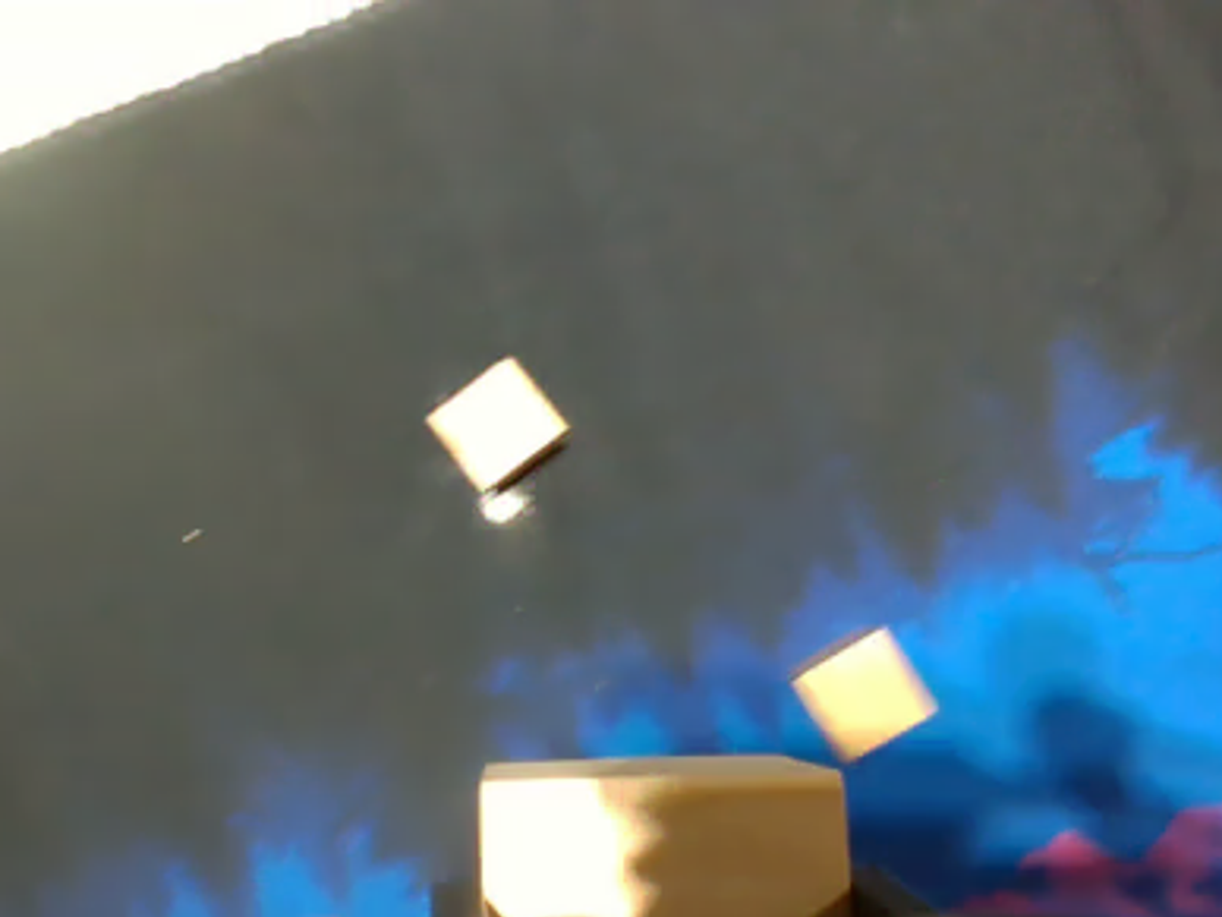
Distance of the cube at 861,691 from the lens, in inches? 17.2
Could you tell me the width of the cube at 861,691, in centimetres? 3.2
